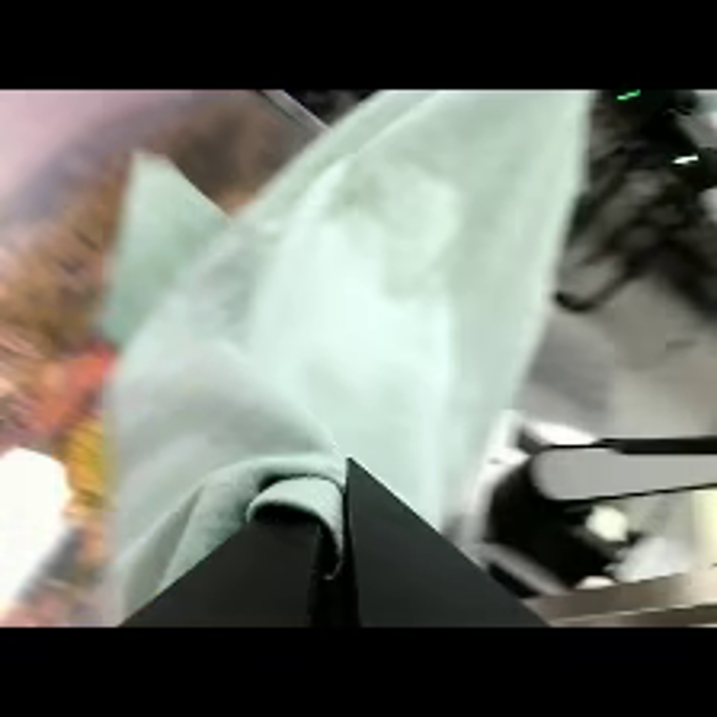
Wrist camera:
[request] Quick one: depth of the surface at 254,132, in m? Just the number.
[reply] 1.06
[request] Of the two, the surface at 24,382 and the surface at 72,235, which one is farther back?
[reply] surface at 72,235
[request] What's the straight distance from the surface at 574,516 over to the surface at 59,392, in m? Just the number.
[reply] 0.52
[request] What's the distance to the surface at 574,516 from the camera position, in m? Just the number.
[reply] 0.78
